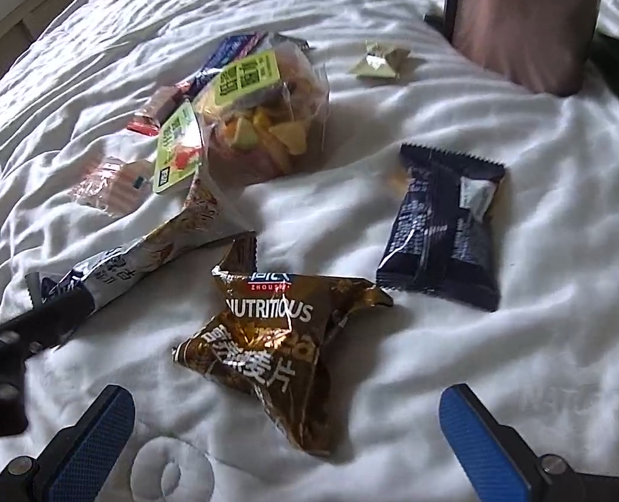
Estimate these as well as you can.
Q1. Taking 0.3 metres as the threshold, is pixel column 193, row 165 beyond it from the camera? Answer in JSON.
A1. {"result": false}

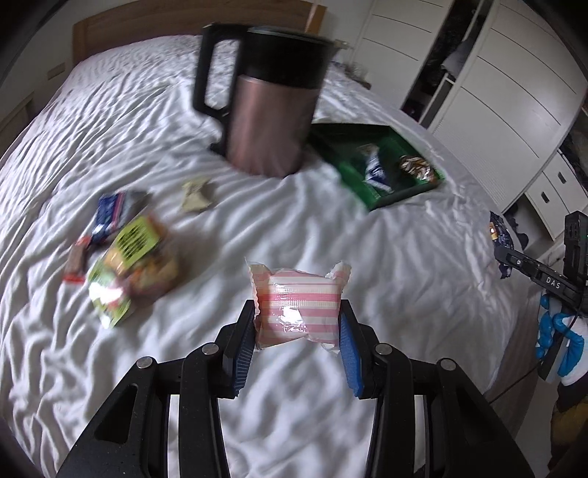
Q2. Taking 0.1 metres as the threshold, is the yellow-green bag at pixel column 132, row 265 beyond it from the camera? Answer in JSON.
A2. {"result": true}

